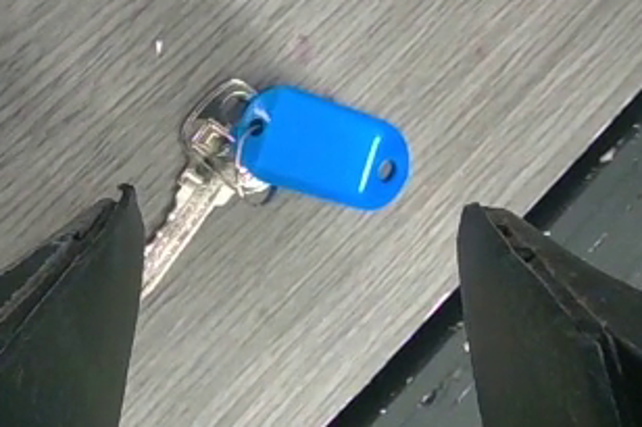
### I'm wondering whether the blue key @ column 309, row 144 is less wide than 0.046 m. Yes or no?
yes

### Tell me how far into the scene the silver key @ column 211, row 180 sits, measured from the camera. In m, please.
0.180

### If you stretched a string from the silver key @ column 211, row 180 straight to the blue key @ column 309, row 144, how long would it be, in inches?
0.9

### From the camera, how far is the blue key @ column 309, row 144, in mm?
184

